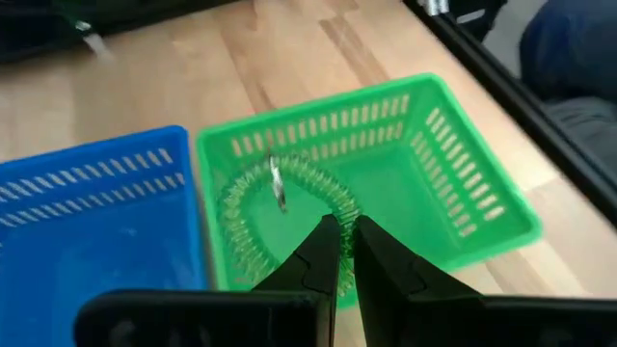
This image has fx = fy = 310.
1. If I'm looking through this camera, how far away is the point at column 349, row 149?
22.3 cm
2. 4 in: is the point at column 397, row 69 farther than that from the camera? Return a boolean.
true
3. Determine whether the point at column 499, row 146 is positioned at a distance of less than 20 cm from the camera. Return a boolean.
false
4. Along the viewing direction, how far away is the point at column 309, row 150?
21.1 cm
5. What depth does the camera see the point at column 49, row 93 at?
27.0 cm
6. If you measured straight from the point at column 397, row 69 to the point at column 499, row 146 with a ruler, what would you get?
10.6 cm
